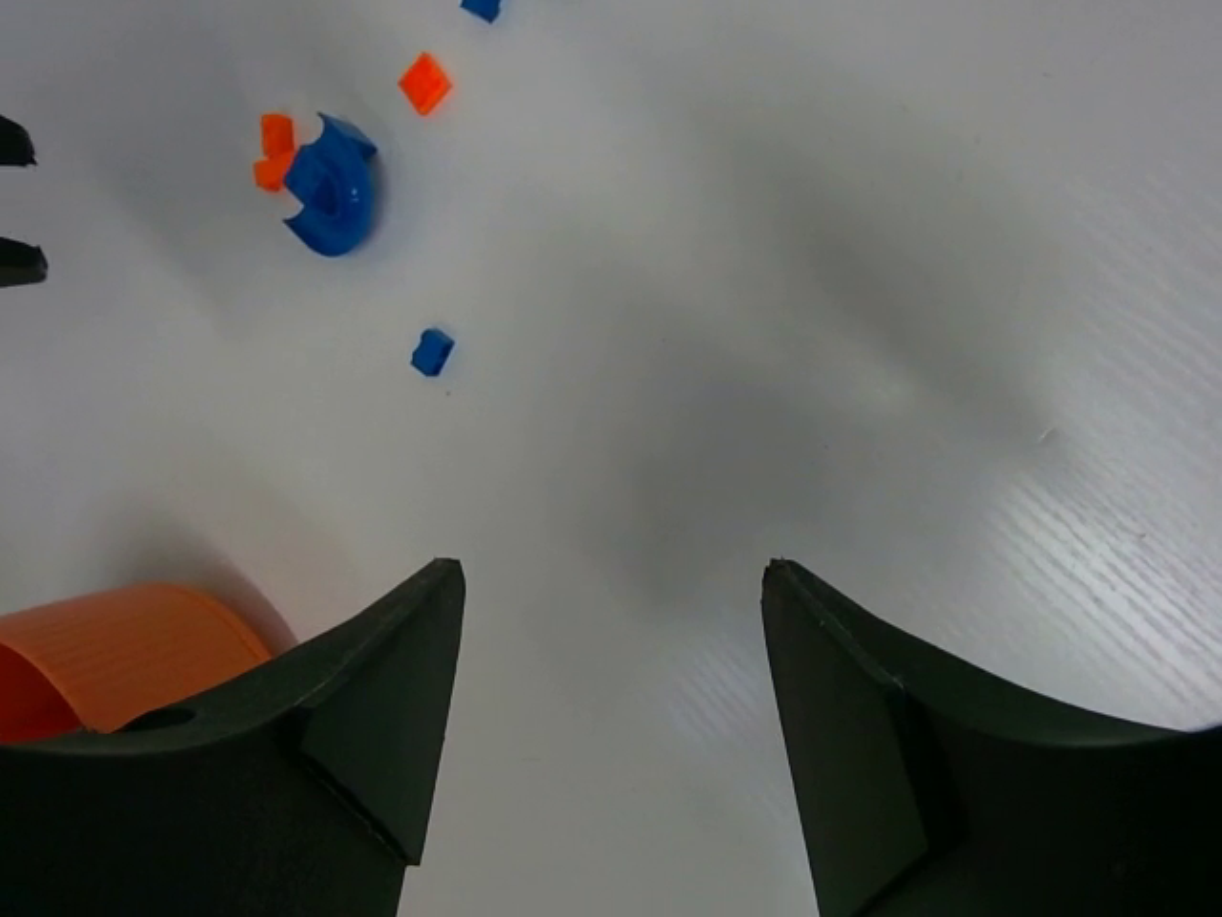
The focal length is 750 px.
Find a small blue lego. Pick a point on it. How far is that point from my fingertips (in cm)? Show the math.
Where the fingertips would meet: at (610, 577), depth ≈ 14.9 cm
Small blue lego: at (430, 354), depth ≈ 28.7 cm
Forward = object depth − fingertip depth = 28.7 − 14.9 = 13.8 cm
Right of the fingertips ≈ -7.1 cm
Down from the fingertips ≈ -6.5 cm
Straight-line distance = √(forward² + right² + down²) = √(13.8² + (-7.1)² + (-6.5)²) = 16.8 cm
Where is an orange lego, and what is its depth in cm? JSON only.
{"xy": [426, 85], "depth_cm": 27.8}
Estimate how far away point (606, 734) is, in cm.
28.4
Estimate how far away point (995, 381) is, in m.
0.22
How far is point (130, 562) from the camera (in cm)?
37.7
